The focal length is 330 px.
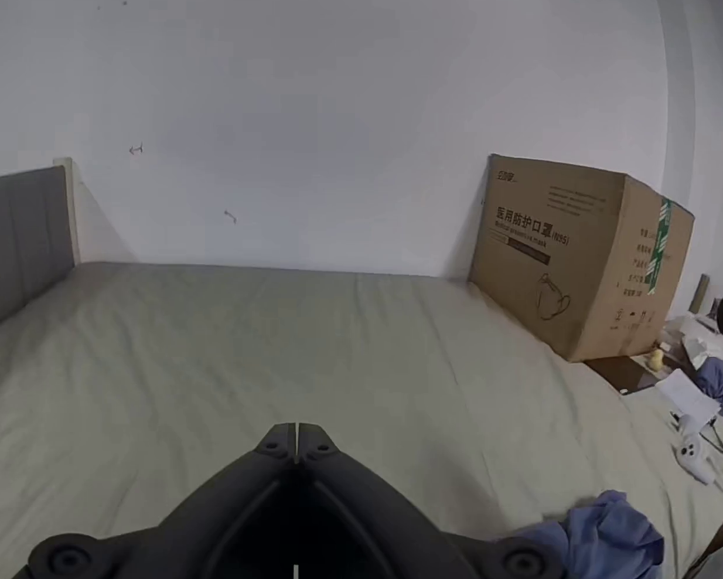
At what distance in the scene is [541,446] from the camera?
491 millimetres

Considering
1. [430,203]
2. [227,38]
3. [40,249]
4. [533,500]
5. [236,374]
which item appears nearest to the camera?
[533,500]

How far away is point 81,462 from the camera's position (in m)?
0.29

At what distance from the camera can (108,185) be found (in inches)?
33.88

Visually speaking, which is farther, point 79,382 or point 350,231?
point 350,231

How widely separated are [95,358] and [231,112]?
0.82 metres

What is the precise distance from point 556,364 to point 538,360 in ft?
0.17

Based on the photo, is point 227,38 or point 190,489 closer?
point 190,489

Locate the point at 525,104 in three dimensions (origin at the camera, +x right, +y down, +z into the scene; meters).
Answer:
(0.687, -0.719, 1.114)

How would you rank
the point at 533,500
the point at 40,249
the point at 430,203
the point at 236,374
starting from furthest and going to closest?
the point at 430,203, the point at 40,249, the point at 236,374, the point at 533,500

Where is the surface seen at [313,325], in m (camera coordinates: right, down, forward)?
(-0.112, 0.085, 0.771)

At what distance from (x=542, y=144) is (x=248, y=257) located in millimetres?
1259

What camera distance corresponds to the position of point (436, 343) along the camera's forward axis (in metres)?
0.78

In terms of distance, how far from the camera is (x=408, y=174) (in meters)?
1.12

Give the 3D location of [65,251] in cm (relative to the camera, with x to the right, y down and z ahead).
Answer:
(-96.8, -12.7, 79.6)

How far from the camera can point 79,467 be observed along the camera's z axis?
0.919ft

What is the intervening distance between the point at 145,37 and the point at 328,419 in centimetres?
121.2

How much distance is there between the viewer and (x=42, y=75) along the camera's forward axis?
61.3cm

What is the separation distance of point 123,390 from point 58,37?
4.059ft

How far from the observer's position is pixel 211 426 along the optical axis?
1.394 ft

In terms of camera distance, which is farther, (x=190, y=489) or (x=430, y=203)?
(x=430, y=203)

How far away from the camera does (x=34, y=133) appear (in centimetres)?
68.5

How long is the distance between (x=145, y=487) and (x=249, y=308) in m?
0.54
